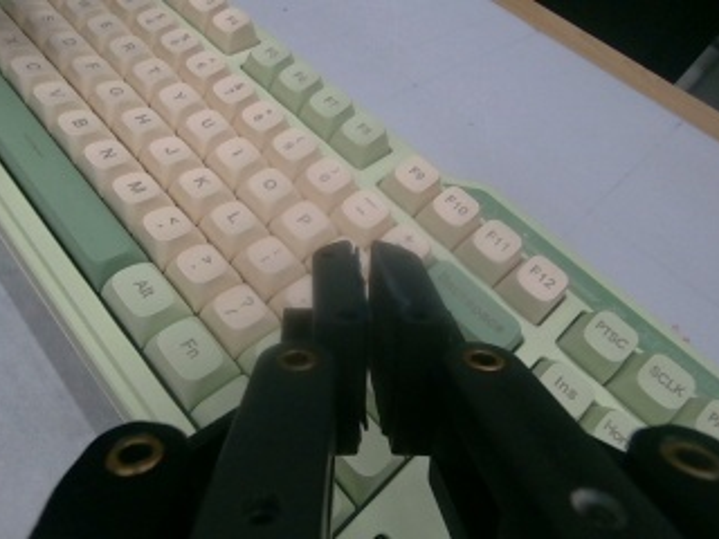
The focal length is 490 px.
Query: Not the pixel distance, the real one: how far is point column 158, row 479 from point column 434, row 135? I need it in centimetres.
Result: It's about 24.1 cm.
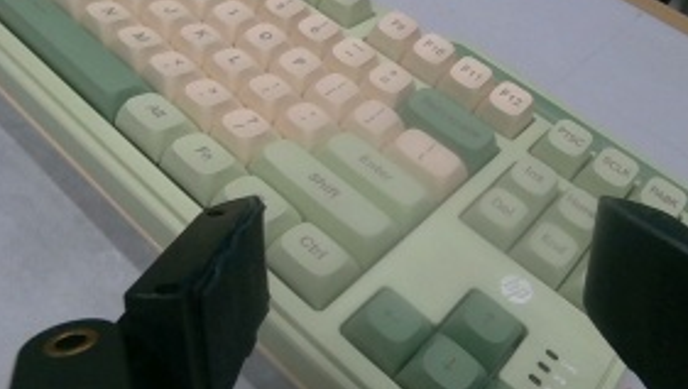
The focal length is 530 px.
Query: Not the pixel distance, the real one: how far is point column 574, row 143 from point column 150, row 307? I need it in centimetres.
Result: It's about 16.4 cm.
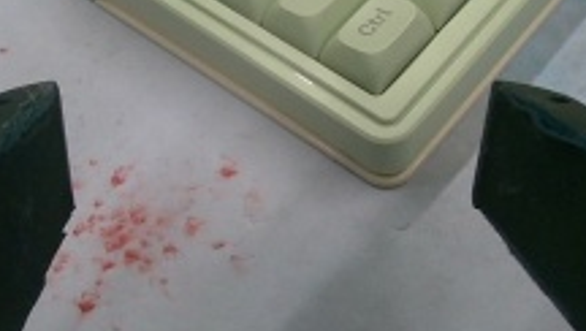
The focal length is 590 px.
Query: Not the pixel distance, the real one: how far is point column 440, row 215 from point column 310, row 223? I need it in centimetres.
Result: It's about 3.1 cm.
